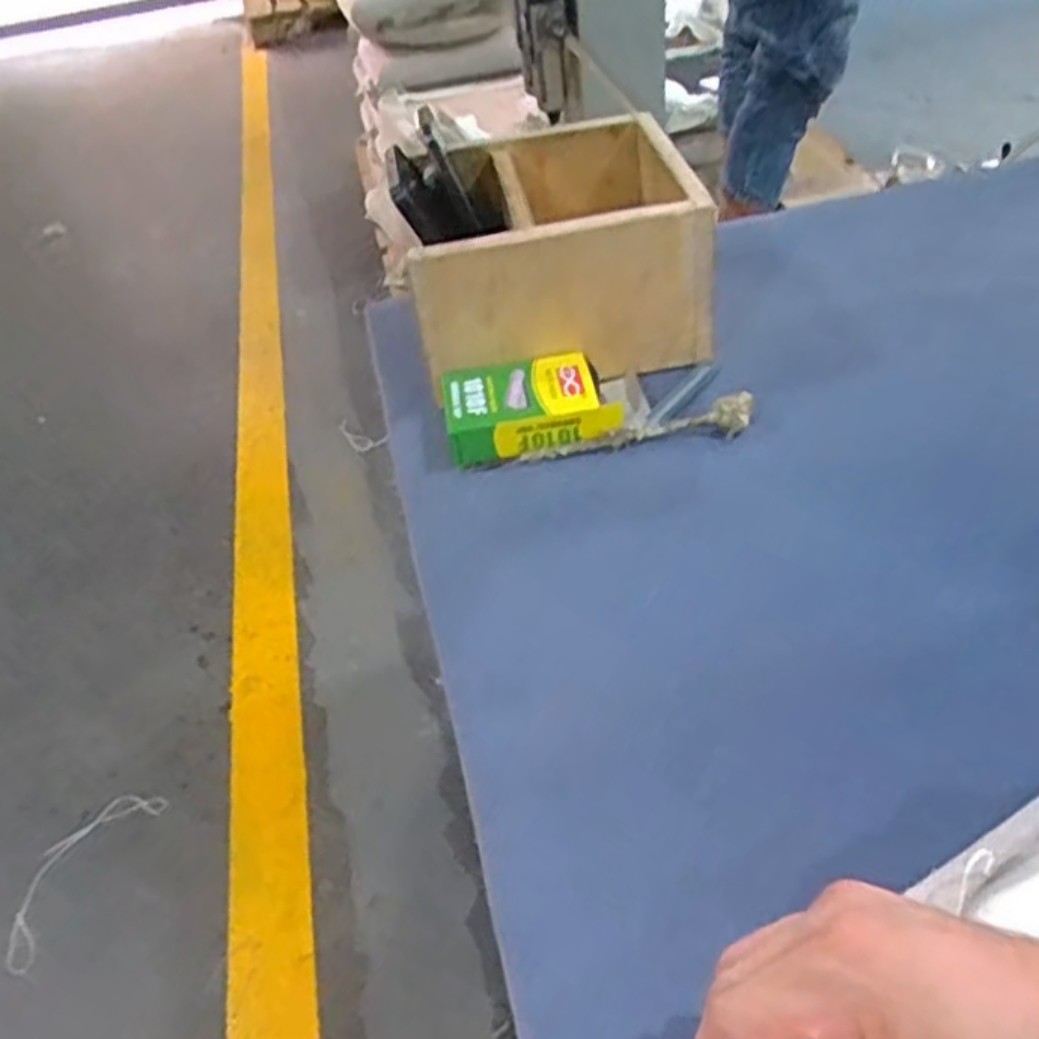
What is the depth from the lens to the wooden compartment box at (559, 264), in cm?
74.6
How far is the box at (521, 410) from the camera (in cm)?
68.7
